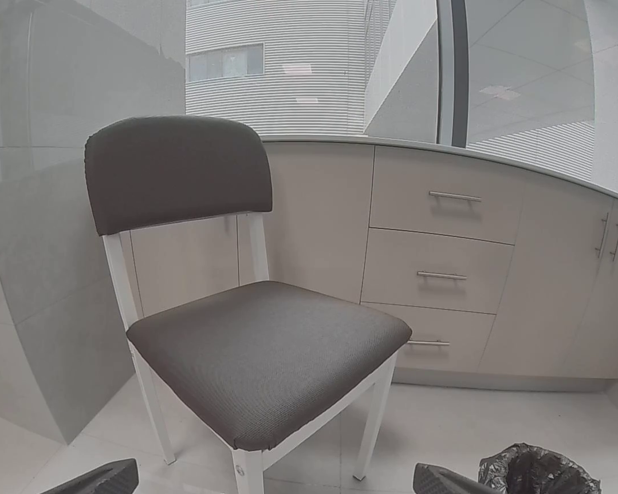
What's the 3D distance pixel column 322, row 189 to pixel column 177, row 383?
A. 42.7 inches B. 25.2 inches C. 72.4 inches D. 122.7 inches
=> B
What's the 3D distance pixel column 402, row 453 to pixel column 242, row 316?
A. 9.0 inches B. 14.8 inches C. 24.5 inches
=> C
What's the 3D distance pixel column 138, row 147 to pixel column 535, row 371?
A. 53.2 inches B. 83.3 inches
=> A
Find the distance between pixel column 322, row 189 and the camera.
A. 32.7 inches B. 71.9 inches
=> A
